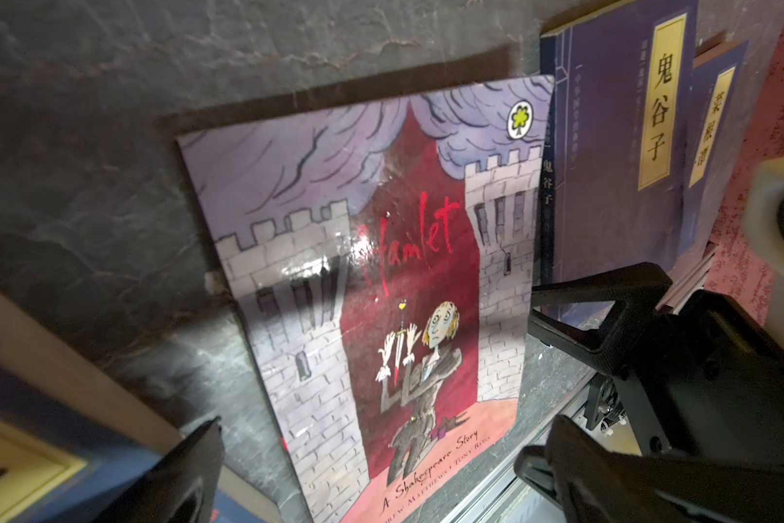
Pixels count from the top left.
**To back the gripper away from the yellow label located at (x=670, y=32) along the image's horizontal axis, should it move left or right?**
Left.

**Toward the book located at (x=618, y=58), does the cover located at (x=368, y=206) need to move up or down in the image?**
Up.

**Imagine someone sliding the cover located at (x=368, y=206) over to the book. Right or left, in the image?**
Right.

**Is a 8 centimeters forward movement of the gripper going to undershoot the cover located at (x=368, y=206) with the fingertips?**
No.

